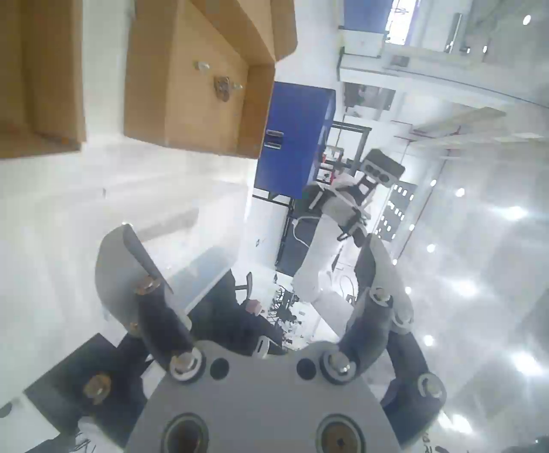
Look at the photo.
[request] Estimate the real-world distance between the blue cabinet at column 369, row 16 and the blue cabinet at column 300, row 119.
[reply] Estimated: 425.3cm.
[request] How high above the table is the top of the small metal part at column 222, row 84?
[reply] Its top is 2.9cm up.
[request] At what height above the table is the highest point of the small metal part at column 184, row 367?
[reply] It reaches 24.0cm.
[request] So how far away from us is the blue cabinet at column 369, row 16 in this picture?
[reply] Maybe 338.7cm.
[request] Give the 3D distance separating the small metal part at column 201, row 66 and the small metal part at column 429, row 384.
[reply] It's about 44.6cm.
